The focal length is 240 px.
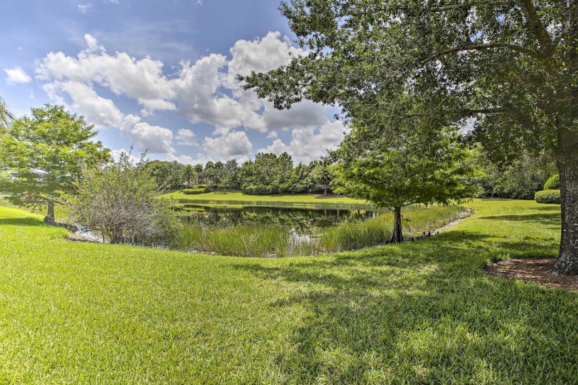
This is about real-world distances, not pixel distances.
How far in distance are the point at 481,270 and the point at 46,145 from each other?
24.3 meters

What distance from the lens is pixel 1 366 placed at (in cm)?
289

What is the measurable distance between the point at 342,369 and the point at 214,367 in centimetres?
153

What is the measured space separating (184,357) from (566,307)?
575 cm

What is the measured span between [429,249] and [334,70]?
6.98 m

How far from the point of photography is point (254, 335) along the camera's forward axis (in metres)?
3.58

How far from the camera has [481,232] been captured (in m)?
11.5

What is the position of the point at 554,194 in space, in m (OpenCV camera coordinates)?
(26.90, 0.19, 24.74)

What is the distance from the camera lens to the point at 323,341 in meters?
3.35

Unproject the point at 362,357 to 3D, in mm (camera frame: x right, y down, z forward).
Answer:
(904, 2014, 2986)

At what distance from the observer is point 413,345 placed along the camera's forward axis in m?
3.14

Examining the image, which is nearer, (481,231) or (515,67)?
(515,67)

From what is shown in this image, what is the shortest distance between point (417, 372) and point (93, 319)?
479 cm

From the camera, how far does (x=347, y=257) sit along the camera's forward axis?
29.0ft

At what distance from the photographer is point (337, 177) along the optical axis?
13637 millimetres

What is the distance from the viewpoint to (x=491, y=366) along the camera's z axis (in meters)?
2.72

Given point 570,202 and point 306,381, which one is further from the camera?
point 570,202

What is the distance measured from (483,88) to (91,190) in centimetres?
1623

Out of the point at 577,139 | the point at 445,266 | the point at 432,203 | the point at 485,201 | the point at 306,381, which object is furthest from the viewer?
the point at 485,201

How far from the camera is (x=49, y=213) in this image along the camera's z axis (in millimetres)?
18012

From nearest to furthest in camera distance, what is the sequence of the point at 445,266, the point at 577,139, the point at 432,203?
1. the point at 577,139
2. the point at 445,266
3. the point at 432,203

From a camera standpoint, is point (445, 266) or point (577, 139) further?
point (445, 266)

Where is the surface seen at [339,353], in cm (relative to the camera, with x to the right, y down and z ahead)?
(64, 202, 309)
